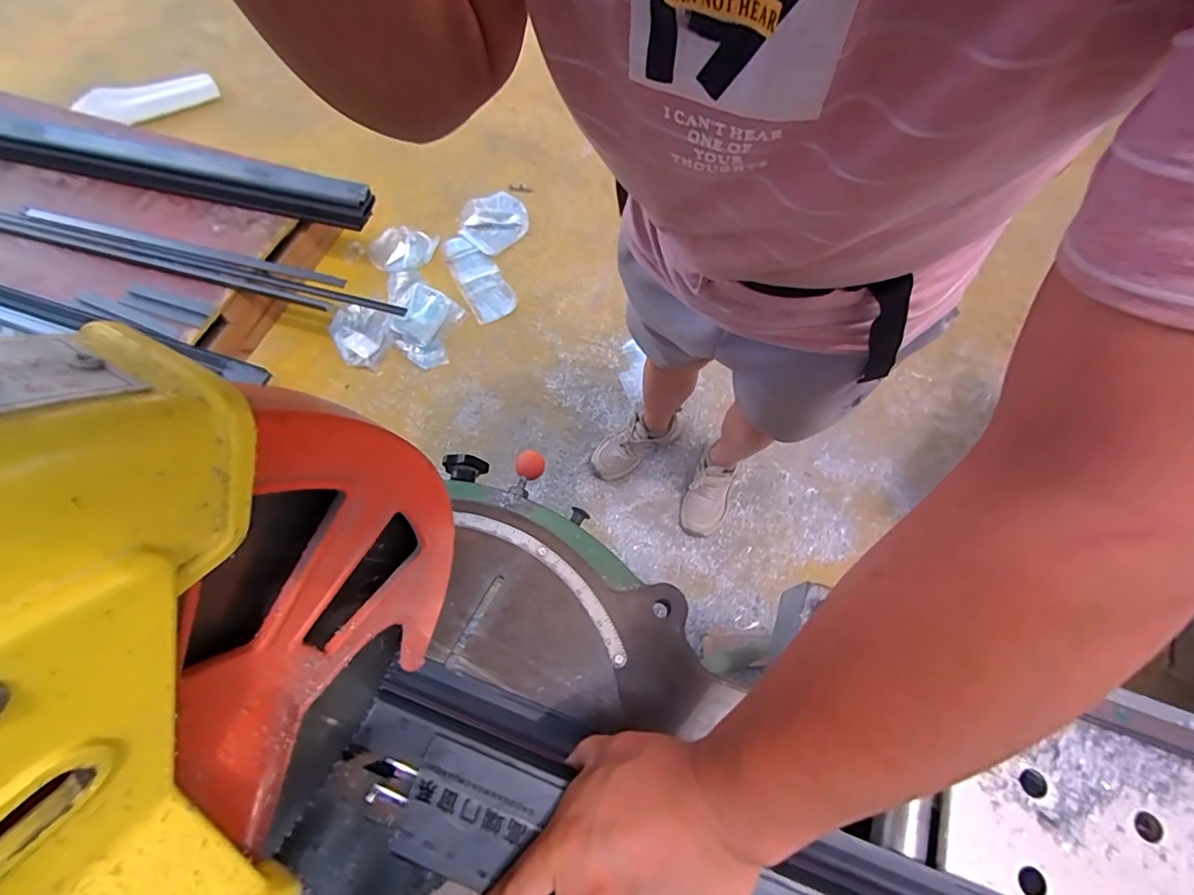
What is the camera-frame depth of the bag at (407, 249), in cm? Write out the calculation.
Edge pixels: (368, 247), (436, 247)
True span parallel to the image plane ≈ 21.7 cm
Span in the image = 436 − 368 = 68 px
Focal length ≈ 510 px
Distance from the camera = focal length × true span ÷ span in the image = 510 × 21.7 ÷ 68 = 162.8 cm
